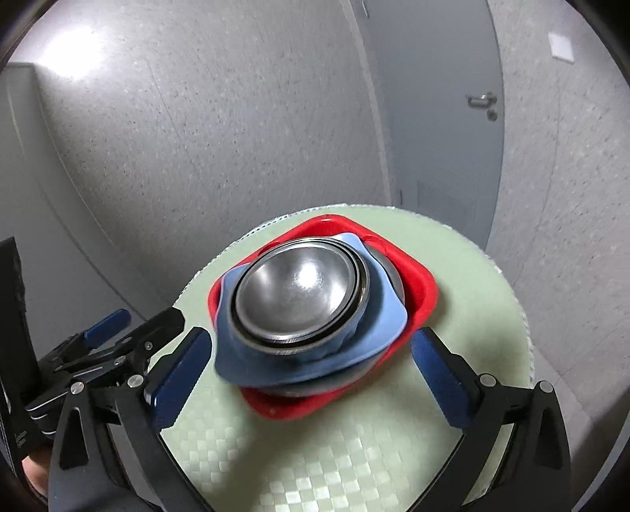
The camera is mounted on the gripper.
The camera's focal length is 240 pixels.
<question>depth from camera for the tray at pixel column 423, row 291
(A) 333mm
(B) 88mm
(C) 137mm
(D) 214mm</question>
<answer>(D)</answer>
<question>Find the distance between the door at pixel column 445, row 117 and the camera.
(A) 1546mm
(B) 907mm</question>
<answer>(B)</answer>
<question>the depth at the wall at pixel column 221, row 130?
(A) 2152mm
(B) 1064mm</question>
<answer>(B)</answer>
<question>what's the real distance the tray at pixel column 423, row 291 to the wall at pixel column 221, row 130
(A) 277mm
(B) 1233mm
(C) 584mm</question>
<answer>(B)</answer>
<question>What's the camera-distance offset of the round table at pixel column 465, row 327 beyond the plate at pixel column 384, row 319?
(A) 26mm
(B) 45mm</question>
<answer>(B)</answer>
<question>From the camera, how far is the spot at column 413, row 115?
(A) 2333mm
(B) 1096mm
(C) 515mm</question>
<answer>(B)</answer>
